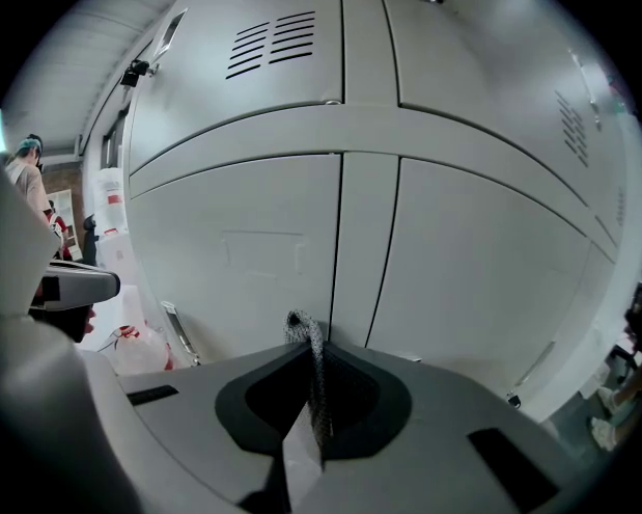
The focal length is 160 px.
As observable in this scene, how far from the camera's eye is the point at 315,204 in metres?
0.088

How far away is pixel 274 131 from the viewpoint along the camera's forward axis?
77 mm

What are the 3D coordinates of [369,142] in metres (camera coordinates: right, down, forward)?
(0.026, -0.061, 0.072)

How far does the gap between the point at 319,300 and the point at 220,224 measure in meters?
0.091

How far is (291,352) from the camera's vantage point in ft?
0.289

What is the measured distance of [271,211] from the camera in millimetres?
93

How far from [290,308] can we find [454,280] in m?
0.119

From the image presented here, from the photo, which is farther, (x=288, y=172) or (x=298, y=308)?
(x=298, y=308)

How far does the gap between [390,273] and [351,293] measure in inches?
1.13

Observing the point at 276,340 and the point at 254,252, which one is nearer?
the point at 254,252

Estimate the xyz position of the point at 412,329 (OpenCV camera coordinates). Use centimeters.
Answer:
(7.0, 5.5, 10.2)

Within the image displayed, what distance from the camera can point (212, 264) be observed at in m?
0.116

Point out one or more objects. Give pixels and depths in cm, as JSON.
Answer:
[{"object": "cloth", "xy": [300, 330], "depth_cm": 11.0}, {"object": "locker doors", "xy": [251, 243], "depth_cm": 10.3}]

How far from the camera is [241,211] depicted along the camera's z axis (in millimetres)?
97

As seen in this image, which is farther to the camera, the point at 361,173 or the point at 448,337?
the point at 448,337

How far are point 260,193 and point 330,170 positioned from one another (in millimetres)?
44

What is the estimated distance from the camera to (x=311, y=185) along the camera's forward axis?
8.4 cm

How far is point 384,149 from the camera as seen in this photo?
0.071m
